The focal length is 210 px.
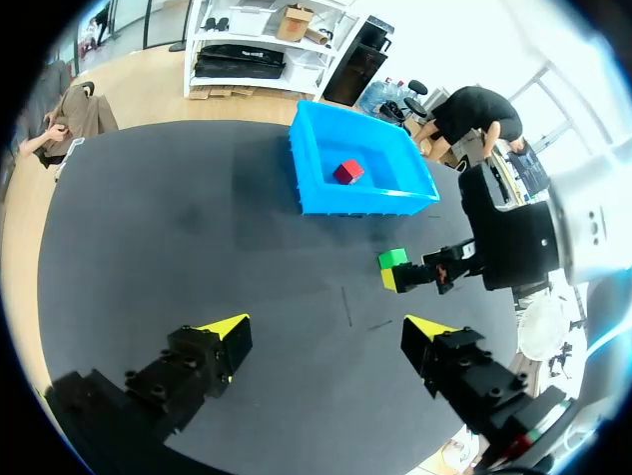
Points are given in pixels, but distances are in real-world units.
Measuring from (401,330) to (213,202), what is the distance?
12.17 inches

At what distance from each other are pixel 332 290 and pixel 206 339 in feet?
0.645

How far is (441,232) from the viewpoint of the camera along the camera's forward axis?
388mm

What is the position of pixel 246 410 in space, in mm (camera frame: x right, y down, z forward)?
(-76, 180, 156)

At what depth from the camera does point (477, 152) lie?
1.907m

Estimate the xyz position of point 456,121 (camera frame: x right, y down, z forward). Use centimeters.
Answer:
(104.3, -88.4, 113.9)

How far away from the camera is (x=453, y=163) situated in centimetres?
221.9

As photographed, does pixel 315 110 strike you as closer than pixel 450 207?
Yes

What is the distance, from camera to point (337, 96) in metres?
1.638

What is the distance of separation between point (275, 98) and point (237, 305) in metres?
1.731

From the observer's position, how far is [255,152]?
288 millimetres

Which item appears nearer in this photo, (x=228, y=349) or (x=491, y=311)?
(x=228, y=349)

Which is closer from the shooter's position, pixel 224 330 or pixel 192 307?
pixel 224 330

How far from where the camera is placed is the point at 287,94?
4.919 feet

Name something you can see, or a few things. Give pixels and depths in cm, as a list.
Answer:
- red cube [348, 171]: 29.3 cm
- green cube [393, 259]: 27.0 cm

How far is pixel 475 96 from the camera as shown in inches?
36.81

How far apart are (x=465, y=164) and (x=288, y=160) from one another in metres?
1.518

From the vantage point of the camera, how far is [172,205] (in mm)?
214
